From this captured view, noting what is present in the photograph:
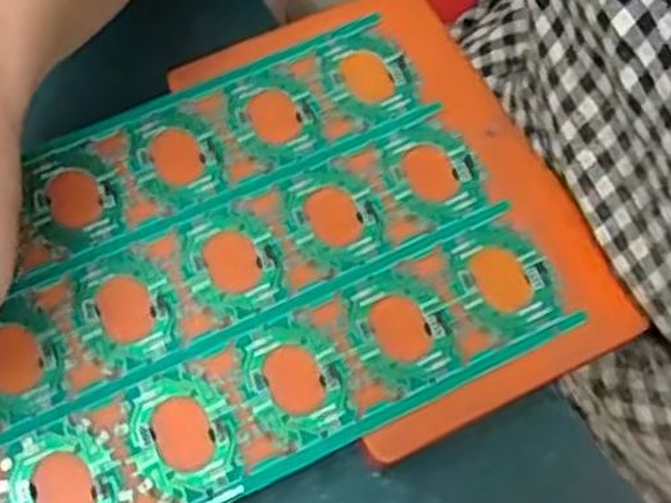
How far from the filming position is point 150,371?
25.6 cm

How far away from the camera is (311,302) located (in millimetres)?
270

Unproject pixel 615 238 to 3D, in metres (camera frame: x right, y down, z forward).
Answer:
(0.079, -0.004, 0.275)

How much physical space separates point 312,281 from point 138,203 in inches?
2.27

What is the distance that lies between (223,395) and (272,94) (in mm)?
100

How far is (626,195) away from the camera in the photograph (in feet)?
0.877

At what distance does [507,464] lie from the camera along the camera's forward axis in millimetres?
275

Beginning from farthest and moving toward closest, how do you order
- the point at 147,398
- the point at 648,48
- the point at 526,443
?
the point at 526,443
the point at 147,398
the point at 648,48

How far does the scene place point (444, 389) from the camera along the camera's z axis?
10.45 inches

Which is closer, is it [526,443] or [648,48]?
[648,48]

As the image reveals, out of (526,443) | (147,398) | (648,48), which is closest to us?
(648,48)

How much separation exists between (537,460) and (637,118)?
101mm

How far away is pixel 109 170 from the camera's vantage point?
280 mm

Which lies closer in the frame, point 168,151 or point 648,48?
point 648,48

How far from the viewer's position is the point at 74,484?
0.243 meters

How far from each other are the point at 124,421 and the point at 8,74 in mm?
99

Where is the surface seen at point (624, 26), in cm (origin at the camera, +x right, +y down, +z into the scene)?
(7.0, -5.6, 23.4)

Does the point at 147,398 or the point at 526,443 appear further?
the point at 526,443

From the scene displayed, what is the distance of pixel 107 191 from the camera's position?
0.896ft

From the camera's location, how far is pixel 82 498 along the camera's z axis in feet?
0.792

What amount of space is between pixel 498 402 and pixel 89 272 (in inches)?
4.79

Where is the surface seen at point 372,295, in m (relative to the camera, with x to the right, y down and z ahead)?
(0.010, 0.012, 0.273)

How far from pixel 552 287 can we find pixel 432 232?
3.8 centimetres
